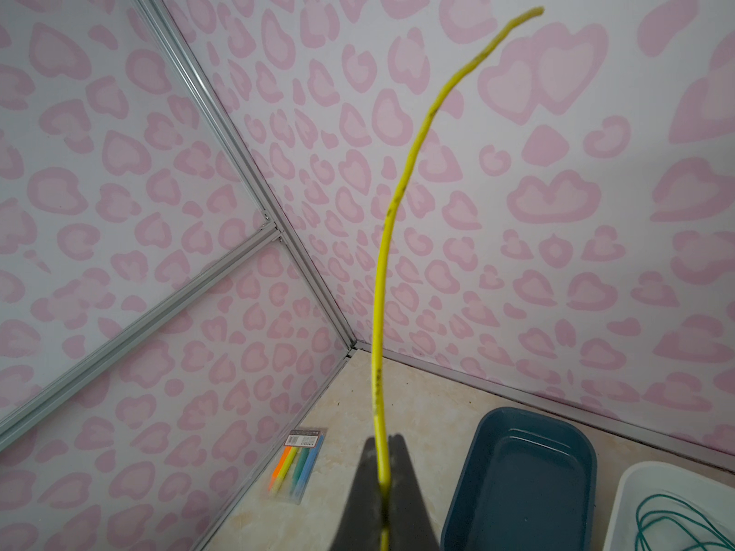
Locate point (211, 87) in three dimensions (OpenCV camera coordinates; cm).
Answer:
(-31.6, -36.0, 64.6)

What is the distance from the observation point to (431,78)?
0.379 meters

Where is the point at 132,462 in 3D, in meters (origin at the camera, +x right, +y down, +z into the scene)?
(-0.457, 0.343, 0.624)

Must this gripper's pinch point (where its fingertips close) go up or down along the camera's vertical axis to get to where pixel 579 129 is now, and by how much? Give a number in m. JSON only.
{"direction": "up", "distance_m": 0.194}

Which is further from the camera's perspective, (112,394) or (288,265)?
(288,265)

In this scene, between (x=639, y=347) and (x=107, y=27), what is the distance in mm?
970

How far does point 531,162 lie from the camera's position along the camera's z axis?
14.13 inches

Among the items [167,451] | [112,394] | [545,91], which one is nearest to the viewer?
[545,91]

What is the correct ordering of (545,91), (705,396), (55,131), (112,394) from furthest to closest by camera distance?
(112,394) → (55,131) → (705,396) → (545,91)

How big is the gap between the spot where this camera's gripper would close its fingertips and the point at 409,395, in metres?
0.639

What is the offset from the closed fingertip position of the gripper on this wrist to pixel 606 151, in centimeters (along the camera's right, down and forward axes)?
(24.4, -17.1, 21.4)

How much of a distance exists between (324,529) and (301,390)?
0.356m

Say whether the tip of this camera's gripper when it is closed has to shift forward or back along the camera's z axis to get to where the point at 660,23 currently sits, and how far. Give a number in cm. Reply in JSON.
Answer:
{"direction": "forward", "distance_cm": 14.6}

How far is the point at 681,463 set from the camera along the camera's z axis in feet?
1.341

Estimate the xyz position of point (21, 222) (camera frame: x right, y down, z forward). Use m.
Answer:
(-0.541, -0.078, 0.511)

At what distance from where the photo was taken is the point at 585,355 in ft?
1.515

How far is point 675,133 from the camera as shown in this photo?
26.8 centimetres

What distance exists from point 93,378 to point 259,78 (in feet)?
1.837

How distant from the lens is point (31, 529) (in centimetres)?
53.6

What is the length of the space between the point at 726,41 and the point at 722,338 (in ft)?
0.952

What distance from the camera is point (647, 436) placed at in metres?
0.454

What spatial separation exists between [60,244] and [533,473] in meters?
0.846

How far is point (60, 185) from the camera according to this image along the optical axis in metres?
0.537

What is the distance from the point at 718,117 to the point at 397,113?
32.7 cm

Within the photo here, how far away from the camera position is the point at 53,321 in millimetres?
540

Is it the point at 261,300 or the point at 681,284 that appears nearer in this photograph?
the point at 681,284

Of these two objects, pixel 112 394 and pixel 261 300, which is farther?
pixel 261 300
